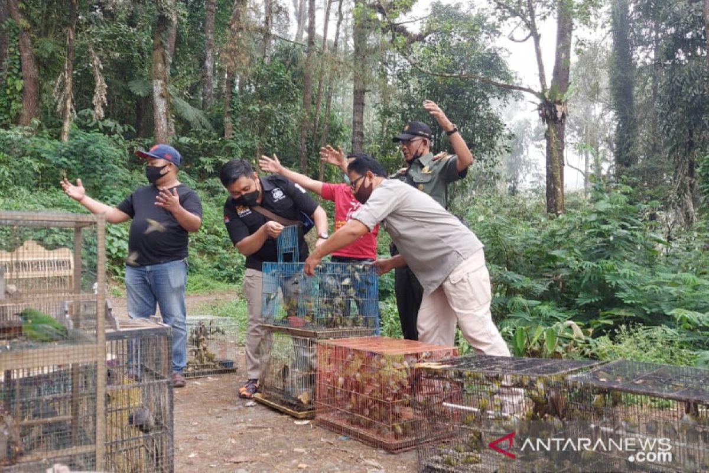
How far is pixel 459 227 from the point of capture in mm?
4121

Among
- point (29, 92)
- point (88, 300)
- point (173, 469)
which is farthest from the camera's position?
point (29, 92)

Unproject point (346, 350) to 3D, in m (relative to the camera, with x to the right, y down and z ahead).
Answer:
(-0.06, 0.80, 4.09)

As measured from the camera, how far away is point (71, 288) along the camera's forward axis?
297cm

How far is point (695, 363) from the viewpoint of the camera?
5.05m

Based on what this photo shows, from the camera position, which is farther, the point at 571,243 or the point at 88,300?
the point at 571,243

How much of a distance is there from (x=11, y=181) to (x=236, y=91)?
8.54m

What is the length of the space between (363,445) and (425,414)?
0.47 metres

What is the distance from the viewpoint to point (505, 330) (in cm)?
609

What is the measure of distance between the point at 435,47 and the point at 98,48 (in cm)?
929

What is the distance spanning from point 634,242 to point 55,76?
45.9 ft

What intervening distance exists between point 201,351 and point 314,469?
3060mm

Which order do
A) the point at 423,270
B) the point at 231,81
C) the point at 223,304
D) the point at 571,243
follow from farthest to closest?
the point at 231,81, the point at 223,304, the point at 571,243, the point at 423,270

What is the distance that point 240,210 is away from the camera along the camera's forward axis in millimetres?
5000

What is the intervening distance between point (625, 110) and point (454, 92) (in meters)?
9.20

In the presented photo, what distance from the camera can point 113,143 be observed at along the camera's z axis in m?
14.7

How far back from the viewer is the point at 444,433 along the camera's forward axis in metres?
3.81

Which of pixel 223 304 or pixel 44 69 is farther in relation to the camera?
pixel 44 69

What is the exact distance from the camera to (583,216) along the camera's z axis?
754cm

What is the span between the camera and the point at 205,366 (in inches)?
246

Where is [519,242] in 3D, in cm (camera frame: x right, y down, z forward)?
(214, 7, 761)

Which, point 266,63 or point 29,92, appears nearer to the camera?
point 29,92

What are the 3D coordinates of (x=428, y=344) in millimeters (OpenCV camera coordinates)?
(510, 751, 4062)
